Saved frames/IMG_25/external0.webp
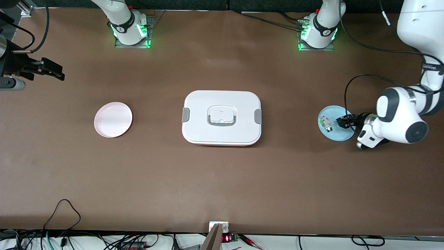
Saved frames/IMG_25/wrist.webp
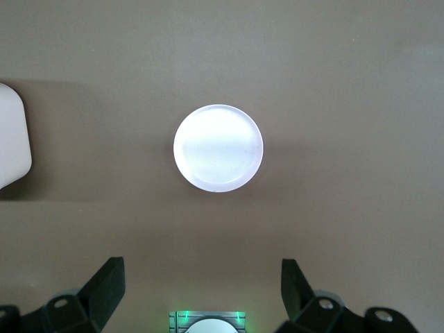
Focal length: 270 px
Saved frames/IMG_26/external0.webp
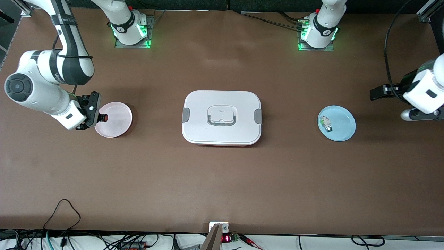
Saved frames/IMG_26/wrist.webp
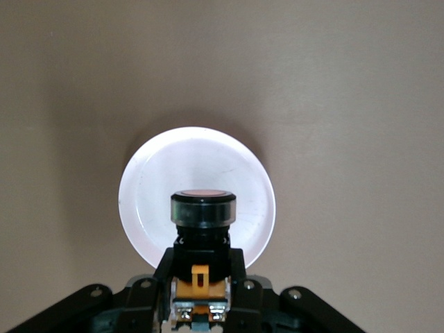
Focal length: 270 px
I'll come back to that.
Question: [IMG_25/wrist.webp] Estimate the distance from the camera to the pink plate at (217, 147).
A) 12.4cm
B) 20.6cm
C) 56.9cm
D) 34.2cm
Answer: C

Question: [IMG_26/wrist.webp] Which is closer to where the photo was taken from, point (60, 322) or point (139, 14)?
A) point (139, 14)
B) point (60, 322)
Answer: B

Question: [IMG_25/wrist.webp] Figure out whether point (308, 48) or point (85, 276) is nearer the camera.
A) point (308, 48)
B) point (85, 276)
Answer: A

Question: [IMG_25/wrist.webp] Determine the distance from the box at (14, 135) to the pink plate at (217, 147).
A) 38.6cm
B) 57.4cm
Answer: A

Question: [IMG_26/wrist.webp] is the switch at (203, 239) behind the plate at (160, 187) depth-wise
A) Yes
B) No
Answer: B

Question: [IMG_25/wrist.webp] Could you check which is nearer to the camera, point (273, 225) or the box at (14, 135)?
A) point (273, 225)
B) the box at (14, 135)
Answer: B

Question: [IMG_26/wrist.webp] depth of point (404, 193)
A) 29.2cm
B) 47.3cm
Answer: A

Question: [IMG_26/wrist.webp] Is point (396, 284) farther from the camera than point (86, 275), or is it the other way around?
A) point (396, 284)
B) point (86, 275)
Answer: B

